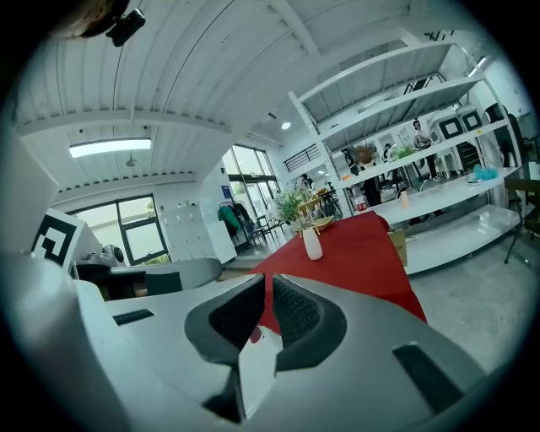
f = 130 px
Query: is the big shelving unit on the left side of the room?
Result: no, the big shelving unit is on the right side.
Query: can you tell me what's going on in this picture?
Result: a gripper with dark fingers points towards a table with a red cloth, a white bottle-like object and a plant on it, in a bright room with white shelves and big windows.
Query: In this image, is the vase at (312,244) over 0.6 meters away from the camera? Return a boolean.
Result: False
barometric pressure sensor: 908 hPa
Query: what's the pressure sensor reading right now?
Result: 908 hPa
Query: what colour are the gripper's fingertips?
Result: black, or very dark grey
